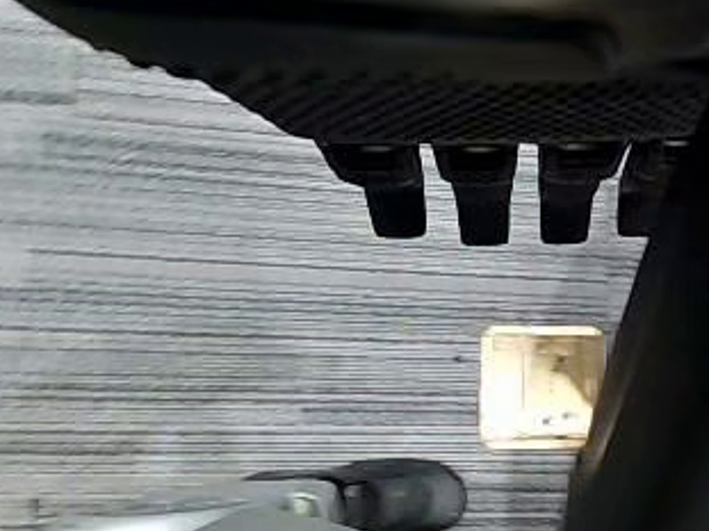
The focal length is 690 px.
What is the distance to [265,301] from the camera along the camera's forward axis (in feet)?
2.141

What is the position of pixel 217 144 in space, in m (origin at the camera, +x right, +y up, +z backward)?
(-0.115, 0.106, -0.690)

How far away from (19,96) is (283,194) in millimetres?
237

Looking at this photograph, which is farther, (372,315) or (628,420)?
(372,315)

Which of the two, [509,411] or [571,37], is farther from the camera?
[509,411]

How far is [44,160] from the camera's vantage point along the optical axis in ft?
2.286

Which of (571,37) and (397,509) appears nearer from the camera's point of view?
(571,37)

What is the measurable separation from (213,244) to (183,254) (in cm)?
2.6

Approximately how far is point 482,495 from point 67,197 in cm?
44.3

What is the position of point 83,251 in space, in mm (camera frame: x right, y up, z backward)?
(-222, 8, -676)

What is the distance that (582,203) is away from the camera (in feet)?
0.442

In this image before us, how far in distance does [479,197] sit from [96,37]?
80mm

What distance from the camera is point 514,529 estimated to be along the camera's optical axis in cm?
58.4

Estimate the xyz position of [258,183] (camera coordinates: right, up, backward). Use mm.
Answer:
(-80, 72, -678)

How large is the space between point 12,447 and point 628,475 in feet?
2.192

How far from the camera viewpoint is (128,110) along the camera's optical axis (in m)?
0.703

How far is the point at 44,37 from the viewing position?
722 millimetres

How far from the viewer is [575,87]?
2.68 inches

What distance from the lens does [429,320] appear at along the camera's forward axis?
635 mm

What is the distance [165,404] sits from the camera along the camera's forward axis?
2.100ft

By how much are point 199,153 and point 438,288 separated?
0.244 meters
